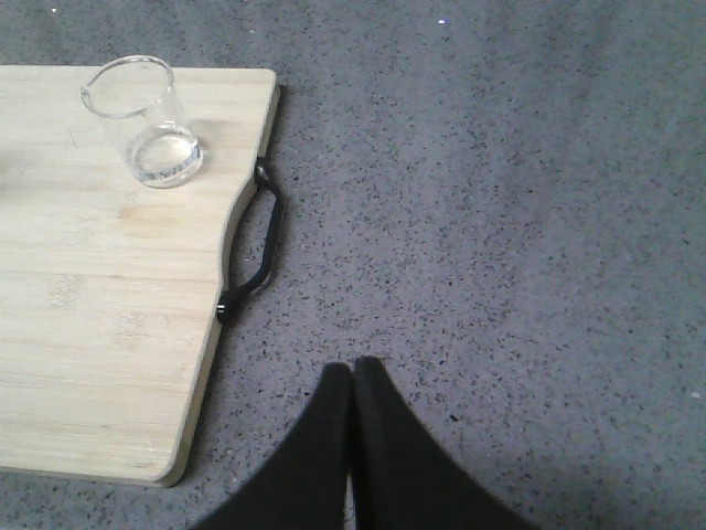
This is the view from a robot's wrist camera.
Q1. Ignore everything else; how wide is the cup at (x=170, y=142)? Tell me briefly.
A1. Somewhere near 4.3 cm.

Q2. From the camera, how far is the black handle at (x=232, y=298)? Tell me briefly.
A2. 28.7 cm.

